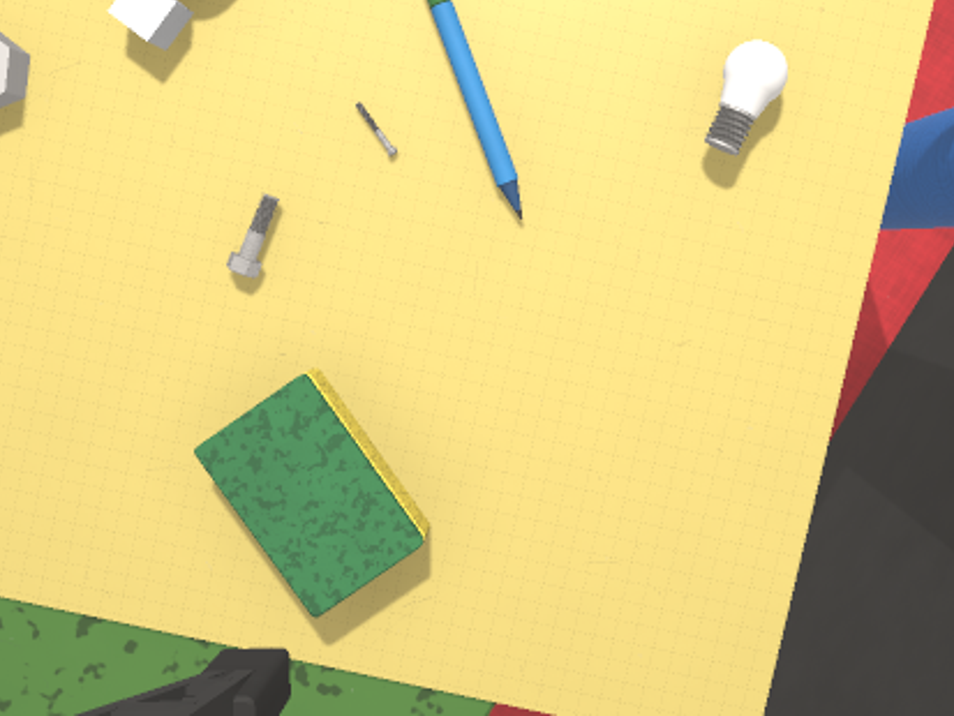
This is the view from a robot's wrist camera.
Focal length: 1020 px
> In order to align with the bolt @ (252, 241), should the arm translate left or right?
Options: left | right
left
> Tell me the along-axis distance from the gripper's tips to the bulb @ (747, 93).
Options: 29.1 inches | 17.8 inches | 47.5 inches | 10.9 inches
10.9 inches
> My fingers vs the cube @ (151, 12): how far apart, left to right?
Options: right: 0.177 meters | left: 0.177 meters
left: 0.177 meters
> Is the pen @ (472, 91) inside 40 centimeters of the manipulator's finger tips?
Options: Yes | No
Yes
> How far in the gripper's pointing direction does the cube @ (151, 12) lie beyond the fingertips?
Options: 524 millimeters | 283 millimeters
283 millimeters
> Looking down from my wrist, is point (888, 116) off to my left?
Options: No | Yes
No
